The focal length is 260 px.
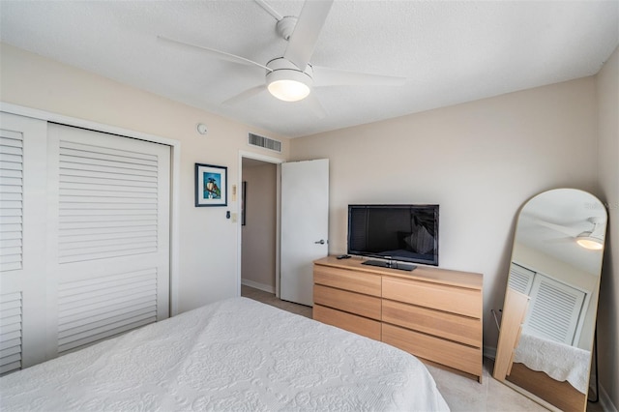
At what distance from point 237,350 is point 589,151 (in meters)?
2.95

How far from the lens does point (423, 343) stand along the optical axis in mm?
2268

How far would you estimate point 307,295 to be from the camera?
354cm

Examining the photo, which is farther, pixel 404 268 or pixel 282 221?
pixel 282 221

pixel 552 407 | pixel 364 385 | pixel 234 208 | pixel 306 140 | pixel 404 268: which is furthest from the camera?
pixel 306 140

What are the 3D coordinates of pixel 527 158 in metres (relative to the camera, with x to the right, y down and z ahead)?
(1.91, -0.42, 2.26)

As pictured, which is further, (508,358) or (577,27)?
(508,358)

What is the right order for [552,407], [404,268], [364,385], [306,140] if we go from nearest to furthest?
1. [364,385]
2. [552,407]
3. [404,268]
4. [306,140]

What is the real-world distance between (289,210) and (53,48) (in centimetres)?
269

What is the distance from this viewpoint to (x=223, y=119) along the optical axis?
301 cm

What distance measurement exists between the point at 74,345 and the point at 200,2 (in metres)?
2.62

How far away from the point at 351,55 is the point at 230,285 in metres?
2.69

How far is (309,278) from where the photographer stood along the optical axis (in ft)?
11.6

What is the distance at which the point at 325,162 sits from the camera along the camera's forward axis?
3.42m

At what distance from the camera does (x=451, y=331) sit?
2.15m

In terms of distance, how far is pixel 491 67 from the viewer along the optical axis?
192 centimetres

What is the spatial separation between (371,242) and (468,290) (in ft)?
3.29

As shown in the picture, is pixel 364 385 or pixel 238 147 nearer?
pixel 364 385

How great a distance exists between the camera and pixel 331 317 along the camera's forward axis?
2797 mm

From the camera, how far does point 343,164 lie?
3375mm

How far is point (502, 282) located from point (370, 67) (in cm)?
223

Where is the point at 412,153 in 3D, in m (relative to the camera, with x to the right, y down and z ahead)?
(1.14, -0.58, 2.86)

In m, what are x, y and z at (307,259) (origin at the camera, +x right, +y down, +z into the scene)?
(-0.03, 0.74, 3.55)
